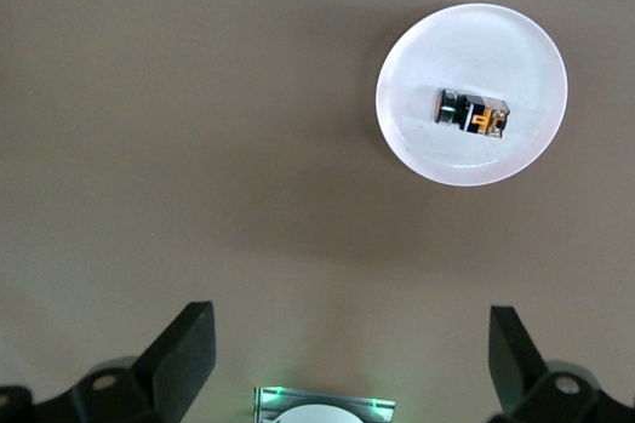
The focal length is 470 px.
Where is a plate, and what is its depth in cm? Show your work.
Pixel: (474, 47)
Opposite edges: (376, 95), (566, 95)
Apparent size = 566 - 376 = 190 px
True size ~ 18.5 cm
Distance from the camera = focal length * true size / apparent size = 470 * 18.5 / 190 = 45.8 cm
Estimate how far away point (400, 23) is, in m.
0.447
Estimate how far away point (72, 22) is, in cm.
45.1
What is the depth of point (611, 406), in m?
0.105
